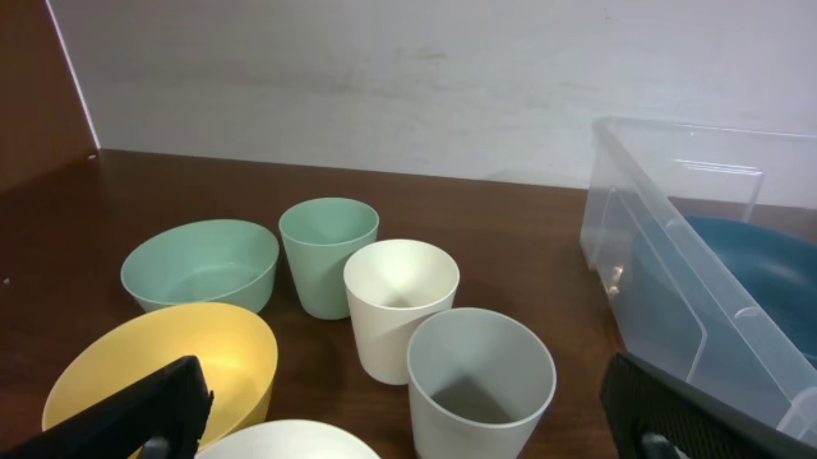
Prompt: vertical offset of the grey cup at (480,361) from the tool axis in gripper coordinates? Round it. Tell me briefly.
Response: It's 12 cm down.

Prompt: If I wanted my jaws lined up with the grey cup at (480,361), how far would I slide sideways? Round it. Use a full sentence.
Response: The side-to-side move that centers the gripper on the grey cup at (480,361) is 4 cm to the right.

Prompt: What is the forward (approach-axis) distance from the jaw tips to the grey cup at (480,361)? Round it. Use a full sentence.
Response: The forward offset of the grey cup at (480,361) from the gripper's fingertips along the gripper's axis is 13 cm.

